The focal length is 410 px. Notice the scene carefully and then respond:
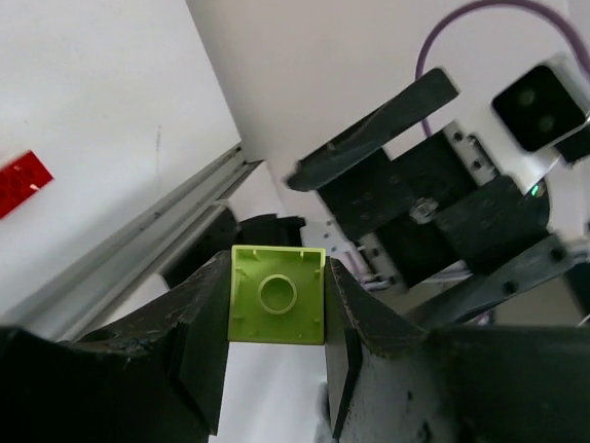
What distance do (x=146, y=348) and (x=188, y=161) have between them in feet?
1.847

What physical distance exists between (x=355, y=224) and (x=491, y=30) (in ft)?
1.717

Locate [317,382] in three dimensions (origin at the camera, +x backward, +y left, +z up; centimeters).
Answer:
(-86.5, -4.7, -34.6)

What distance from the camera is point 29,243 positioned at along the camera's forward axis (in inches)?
13.97

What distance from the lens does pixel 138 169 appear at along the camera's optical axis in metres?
0.498

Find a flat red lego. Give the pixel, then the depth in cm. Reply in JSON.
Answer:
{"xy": [11, 183], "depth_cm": 33.2}

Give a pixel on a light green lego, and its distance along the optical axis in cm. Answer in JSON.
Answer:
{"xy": [278, 294], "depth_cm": 13.4}

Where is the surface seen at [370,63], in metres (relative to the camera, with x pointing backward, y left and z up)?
(-0.675, -0.127, 0.266)

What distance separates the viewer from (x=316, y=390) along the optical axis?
85.3cm

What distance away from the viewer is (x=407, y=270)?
0.251 meters

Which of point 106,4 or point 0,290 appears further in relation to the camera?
point 106,4

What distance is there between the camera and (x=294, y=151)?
31.00 inches

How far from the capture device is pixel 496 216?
0.228 metres

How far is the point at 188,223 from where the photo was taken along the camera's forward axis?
0.588 metres

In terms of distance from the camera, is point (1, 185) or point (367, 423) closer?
point (367, 423)

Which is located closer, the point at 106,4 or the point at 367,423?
the point at 367,423

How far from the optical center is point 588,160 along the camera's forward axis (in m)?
0.653

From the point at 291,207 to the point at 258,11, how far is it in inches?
14.64

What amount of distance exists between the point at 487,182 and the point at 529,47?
19.51 inches
